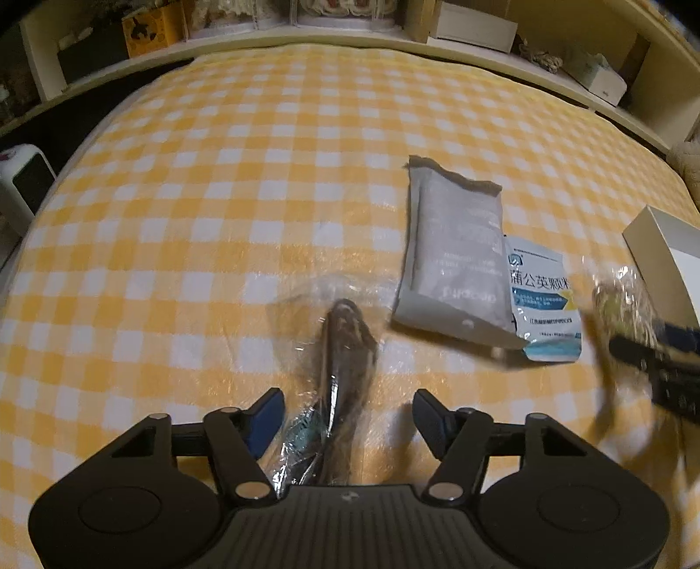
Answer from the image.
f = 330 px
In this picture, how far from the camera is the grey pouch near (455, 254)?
Depth: 0.203 meters.
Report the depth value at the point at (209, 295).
I'd estimate 0.187 meters.
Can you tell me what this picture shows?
It shows a black gripper above a table with a checked cloth and several packets on it.
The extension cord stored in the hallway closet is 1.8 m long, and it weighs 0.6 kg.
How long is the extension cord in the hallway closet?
The extension cord is 1.8 m long.
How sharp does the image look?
Somewhat soft and slightly blurry
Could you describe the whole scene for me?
A table covered with a yellow and white checked cloth holds a few packets, including a plain grey one and a blue and white one with Chinese writing. A dark item in clear plastic lies between the black gripper's fingers. Shelves with boxes and other items run along the back, and an open white box sits at the right edge.
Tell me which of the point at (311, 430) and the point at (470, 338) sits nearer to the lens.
The point at (311, 430) is nearer.
